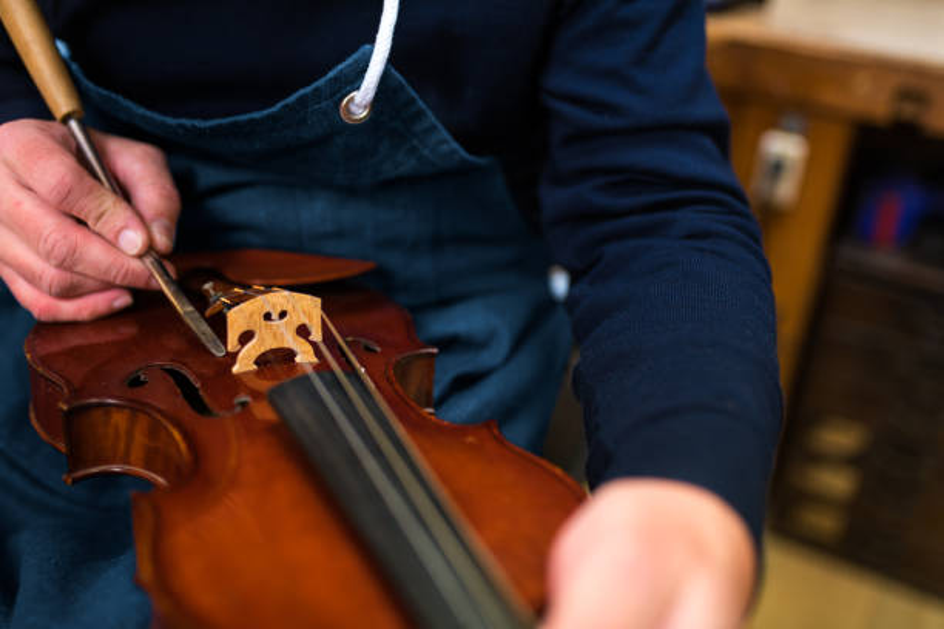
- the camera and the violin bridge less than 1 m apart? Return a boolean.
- true
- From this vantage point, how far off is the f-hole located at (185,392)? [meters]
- about 0.497 m
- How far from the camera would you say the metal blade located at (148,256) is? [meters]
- about 0.523 m
